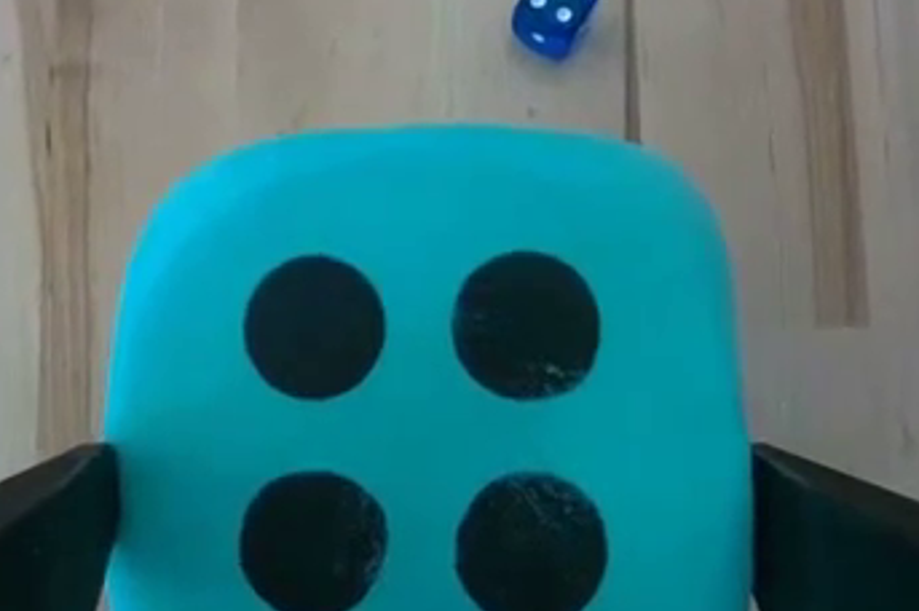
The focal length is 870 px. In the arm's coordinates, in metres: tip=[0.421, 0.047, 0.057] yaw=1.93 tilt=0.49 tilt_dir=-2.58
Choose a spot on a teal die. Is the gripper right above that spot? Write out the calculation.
Teal die: at (419, 456)
Where the gripper would land: (427, 475)
Offset right in the picture: about -0.001 m
Offset up in the picture: about 0.003 m
Picture right, in the arm's axes = (cos(yaw), sin(yaw)) = (cos(1.93), sin(1.93)) = (-0.352, 0.936)
Picture up, in the arm's axes = (-sin(yaw), cos(yaw)) = (-0.936, -0.352)
Move = offset right * picture right + offset up * picture up = -0.001 * (-0.352, 0.936) + 0.003 * (-0.936, -0.352) = (-0.002, -0.002) m
New position = tip + move = (0.421, 0.047) + (-0.002, -0.002) = (0.419, 0.045) m
Length of the move = sqrt((-0.002)^2 + (-0.002)^2) = 0.003 m
Lined up (within 0.02 m)? 0.003 < 0.02, so yes
